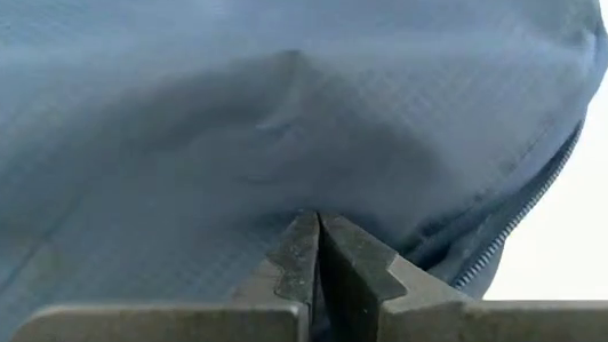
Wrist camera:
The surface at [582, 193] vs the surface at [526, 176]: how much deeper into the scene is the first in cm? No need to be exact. 17
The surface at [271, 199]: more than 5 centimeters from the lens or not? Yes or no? Yes.
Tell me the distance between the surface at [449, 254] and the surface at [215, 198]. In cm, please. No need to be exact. 7
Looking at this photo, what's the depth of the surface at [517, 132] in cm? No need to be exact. 12
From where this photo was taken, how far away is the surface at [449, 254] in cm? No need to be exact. 11
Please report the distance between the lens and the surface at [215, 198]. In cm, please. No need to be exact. 12
